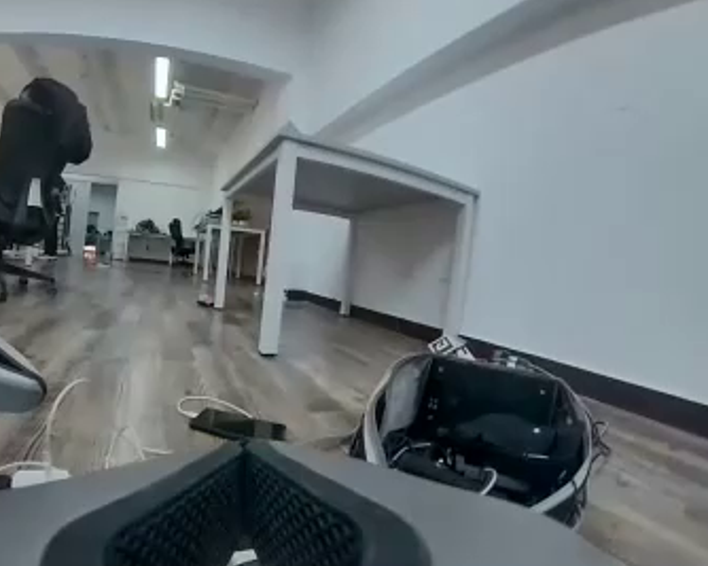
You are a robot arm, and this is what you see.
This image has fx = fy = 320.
Tell which is farther away: the surface at [484, 437] or the surface at [18, 170].

Looks like the surface at [18, 170].

Guess how far the surface at [480, 425] is from the lens.

Around 48.0 cm.

What is the direct line distance between the surface at [439, 37] and the surface at [18, 170]?

About 225.6 cm.

From where this photo was taken, how far away is the surface at [221, 54]?

Estimated at 234.9 cm.

